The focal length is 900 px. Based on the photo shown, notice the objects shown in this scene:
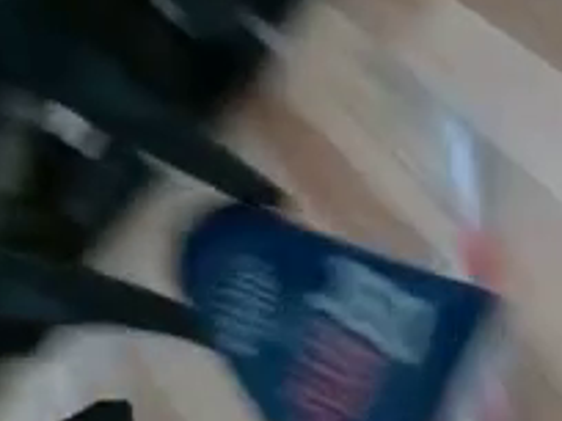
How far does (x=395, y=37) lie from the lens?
1.676ft

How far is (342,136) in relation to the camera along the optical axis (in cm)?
50.3

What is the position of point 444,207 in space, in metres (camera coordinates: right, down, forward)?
(0.078, -0.001, 0.426)

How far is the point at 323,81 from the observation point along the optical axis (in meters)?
0.540

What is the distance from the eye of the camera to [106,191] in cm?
62.0

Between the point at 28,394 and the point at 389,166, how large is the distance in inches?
12.32

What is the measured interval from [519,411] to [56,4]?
23.5 centimetres

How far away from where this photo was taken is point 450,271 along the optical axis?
405 mm

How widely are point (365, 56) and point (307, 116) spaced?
0.158ft

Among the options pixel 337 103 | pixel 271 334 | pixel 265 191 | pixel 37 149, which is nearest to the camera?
pixel 271 334

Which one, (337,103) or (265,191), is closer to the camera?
(265,191)

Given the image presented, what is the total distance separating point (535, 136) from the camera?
0.407m

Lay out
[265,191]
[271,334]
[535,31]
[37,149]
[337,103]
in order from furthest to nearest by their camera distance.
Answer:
[337,103]
[535,31]
[37,149]
[265,191]
[271,334]

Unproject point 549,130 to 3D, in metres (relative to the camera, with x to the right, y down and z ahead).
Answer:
(0.120, -0.035, 0.403)

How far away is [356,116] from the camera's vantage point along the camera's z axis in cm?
50.3

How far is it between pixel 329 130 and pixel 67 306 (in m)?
0.325

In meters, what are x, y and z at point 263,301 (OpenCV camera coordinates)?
(-0.003, 0.017, 0.163)

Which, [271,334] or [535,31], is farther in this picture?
[535,31]

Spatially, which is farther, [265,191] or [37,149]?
[37,149]

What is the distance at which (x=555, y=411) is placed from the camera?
0.337m

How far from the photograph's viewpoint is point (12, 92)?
23.6 cm

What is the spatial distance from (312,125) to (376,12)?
0.076m

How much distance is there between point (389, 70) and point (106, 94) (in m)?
0.314
